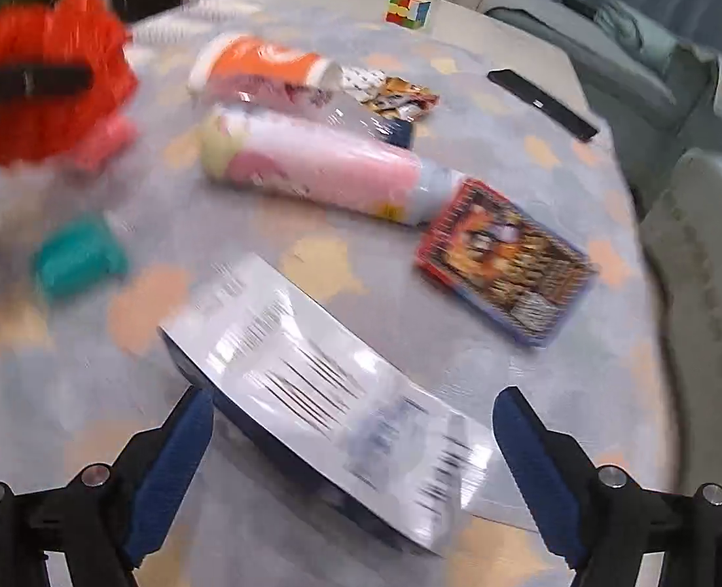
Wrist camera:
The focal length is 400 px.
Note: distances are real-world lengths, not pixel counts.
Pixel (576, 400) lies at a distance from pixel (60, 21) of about thirty-five centimetres.
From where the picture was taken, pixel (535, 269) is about twenty centimetres away.
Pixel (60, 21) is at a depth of twelve centimetres.
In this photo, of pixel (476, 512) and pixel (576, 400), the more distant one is pixel (576, 400).
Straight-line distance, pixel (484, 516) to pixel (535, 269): thirteen centimetres.
